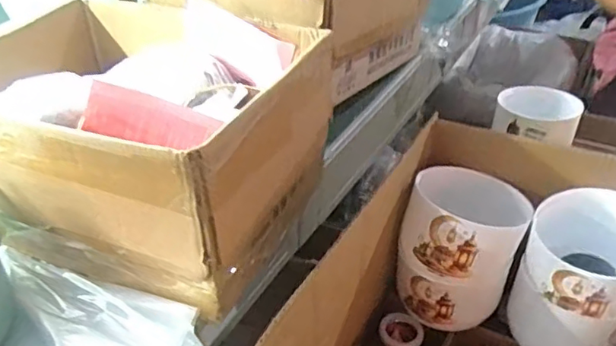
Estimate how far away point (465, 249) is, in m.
0.635
